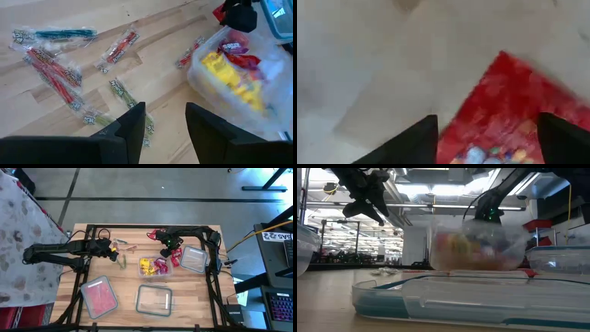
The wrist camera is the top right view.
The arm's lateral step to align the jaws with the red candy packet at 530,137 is 2.0 centimeters right.
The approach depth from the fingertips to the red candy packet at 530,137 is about 0.6 centimeters.
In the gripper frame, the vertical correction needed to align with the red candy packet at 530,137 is 0.9 centimeters down.
